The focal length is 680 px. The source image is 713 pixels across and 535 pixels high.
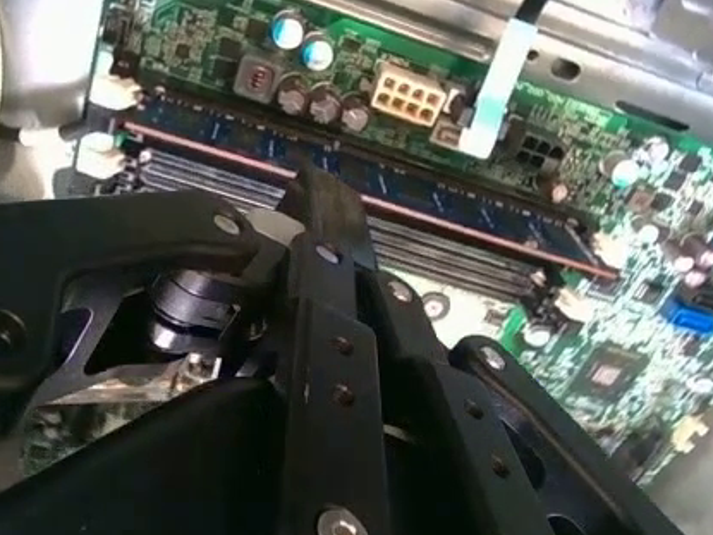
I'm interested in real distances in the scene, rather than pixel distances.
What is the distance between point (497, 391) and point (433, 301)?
0.12 metres

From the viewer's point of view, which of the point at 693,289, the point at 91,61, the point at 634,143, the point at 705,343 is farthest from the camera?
the point at 705,343

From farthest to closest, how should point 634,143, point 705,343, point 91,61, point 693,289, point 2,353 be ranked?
point 705,343 > point 693,289 > point 634,143 > point 91,61 > point 2,353

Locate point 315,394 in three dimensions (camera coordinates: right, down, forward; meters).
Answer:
(-0.005, 0.015, 0.080)

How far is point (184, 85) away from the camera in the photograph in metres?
0.18

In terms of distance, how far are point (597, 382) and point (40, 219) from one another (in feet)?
0.72

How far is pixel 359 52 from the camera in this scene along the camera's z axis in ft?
0.61

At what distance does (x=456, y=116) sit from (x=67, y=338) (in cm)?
12.4

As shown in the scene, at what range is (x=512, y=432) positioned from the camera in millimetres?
109

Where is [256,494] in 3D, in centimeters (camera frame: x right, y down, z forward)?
(-1.0, 2.3, 7.1)

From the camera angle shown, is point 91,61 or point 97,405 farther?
point 97,405

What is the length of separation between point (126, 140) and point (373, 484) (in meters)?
0.15

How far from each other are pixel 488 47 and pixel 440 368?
128mm

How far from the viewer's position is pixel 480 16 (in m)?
0.19

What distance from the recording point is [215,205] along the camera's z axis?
0.379 feet

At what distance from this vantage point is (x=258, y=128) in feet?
0.59

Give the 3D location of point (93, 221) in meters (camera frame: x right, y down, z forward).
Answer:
(-0.037, -0.006, 0.092)

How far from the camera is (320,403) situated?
0.259 feet

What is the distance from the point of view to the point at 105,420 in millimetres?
246

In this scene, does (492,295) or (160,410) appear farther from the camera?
(492,295)

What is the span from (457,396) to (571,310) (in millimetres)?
131

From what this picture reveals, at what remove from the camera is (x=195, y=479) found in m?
0.07

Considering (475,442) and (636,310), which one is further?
(636,310)
